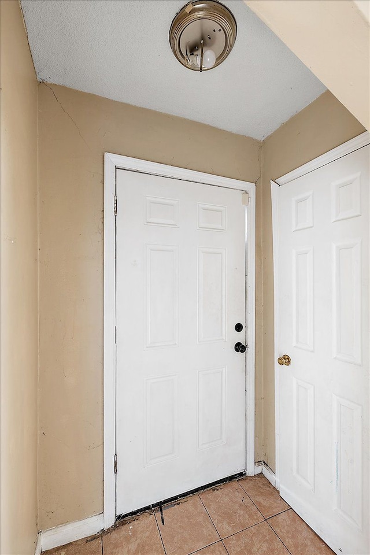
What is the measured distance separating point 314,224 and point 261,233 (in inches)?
18.5

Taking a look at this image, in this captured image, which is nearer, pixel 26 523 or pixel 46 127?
pixel 26 523

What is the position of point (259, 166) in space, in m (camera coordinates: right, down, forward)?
(0.54, -0.80, 1.99)

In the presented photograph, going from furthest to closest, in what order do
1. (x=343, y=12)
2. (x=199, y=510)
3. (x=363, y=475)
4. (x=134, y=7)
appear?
(x=199, y=510), (x=363, y=475), (x=134, y=7), (x=343, y=12)

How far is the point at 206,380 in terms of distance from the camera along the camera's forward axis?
1.80m

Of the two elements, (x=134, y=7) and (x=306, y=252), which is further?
(x=306, y=252)

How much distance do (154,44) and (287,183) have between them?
1048 mm

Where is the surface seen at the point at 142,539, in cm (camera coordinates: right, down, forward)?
(-22, 138, 145)

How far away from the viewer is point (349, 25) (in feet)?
2.28

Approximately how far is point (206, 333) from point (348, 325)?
2.67 ft

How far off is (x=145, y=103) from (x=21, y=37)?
2.22 feet

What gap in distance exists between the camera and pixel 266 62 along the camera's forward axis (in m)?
1.28

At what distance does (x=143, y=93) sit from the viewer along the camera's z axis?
1505 millimetres

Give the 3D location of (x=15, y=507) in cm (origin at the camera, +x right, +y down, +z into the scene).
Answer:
(-58, 79, 95)

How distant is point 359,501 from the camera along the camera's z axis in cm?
127

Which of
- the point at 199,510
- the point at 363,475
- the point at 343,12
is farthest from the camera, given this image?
the point at 199,510

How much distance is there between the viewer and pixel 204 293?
179cm

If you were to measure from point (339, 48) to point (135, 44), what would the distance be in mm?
859

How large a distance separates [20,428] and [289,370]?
144cm

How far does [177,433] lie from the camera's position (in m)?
1.71

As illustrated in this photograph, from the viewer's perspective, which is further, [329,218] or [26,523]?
[329,218]

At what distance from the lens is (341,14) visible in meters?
0.68

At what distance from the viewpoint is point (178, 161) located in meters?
1.72
